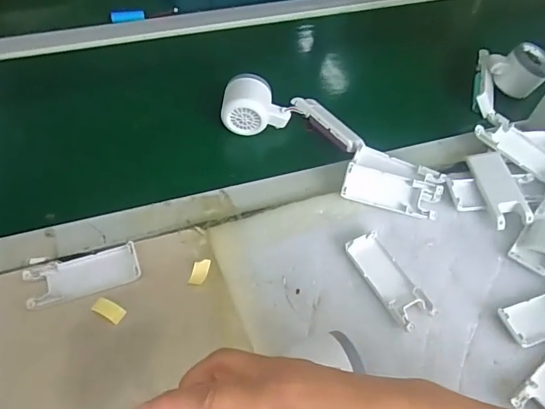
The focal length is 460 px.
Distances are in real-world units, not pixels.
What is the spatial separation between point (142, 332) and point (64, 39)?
1.635ft

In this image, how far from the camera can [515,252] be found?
1.594 ft

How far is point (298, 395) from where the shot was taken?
0.779ft

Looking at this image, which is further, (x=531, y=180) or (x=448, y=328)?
(x=531, y=180)

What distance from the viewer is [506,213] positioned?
503mm

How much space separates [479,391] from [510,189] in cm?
22.7

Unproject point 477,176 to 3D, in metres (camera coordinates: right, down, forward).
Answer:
(0.236, -0.033, 0.533)

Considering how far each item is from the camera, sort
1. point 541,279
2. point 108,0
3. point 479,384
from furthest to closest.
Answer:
point 108,0
point 541,279
point 479,384

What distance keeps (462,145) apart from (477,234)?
0.13 meters

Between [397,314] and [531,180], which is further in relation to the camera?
[531,180]

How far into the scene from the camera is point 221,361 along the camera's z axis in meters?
0.27

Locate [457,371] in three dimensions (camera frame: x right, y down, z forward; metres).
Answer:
(0.168, 0.152, 0.418)

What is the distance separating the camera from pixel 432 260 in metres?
0.48

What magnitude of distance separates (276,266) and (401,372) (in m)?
0.15

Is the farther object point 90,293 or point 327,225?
point 327,225

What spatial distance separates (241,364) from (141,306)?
0.20 meters

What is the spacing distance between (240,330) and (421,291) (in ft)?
0.59

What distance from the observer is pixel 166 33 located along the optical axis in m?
0.73

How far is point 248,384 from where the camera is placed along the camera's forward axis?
0.25 m

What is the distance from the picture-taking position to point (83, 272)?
436 mm

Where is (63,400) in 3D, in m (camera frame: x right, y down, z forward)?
(-0.176, 0.165, 0.377)

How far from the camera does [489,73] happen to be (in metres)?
0.62

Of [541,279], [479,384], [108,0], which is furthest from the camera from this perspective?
[108,0]
